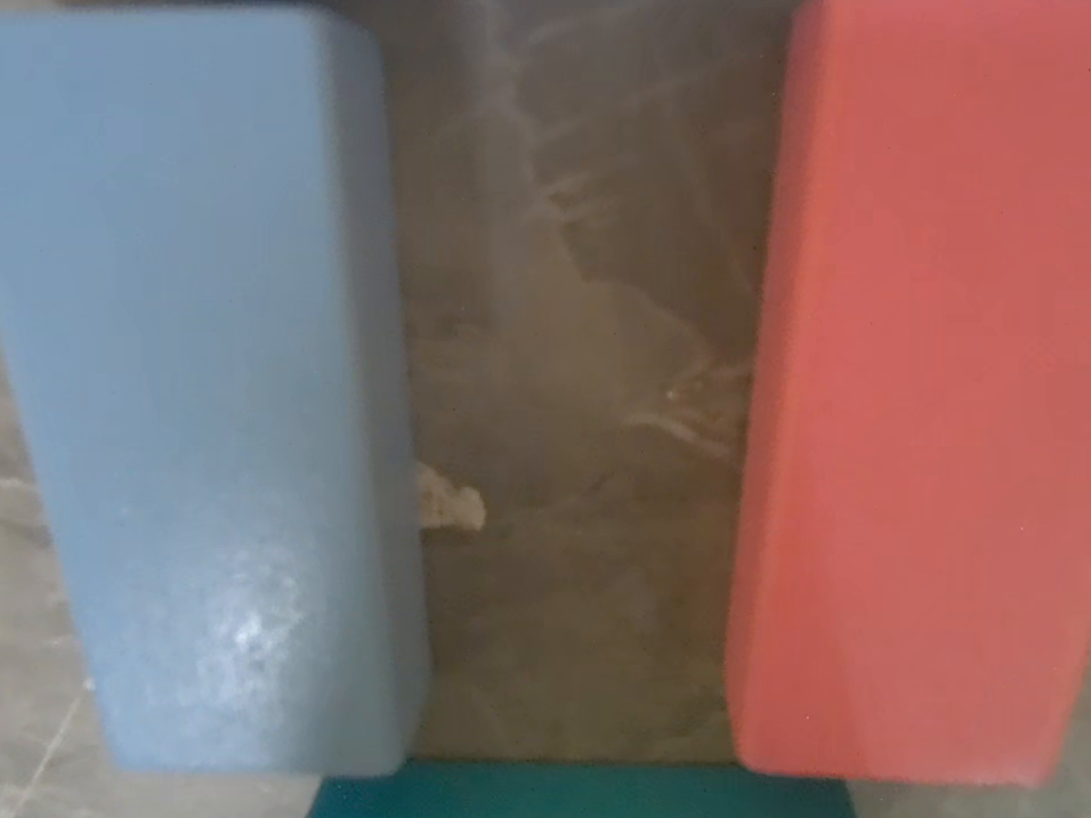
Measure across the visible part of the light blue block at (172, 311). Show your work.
Actual size ≈ 5.9 cm
Edges: (148, 9), (210, 770)
Size in the image = √((210 − 148)² + (770 − 9)²) = 764 px
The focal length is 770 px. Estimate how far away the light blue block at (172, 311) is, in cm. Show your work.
Depth = focal length × actual size ÷ size in the image = 770 × 5.9 ÷ 764 = 5.9 cm
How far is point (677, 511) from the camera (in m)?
0.077
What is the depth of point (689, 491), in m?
0.076
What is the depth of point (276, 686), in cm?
7.0
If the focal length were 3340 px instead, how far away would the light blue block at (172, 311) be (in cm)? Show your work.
Depth = focal length × actual size ÷ size in the image = 3340 × 5.9 ÷ 764 = 25.8 cm
